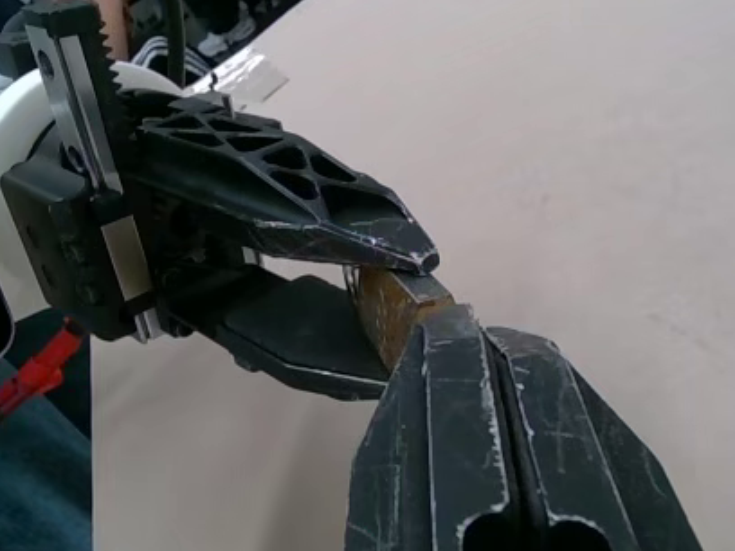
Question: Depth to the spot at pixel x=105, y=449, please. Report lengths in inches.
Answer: 12.3 inches.

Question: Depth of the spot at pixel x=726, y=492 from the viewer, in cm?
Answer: 16.9 centimetres.

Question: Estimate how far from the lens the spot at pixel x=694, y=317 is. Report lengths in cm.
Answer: 20.8 centimetres.

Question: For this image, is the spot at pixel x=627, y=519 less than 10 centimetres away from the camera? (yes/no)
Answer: Yes.

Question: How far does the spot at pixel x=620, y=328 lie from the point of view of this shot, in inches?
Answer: 8.6 inches.

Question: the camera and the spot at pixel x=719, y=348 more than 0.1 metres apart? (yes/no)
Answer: Yes.

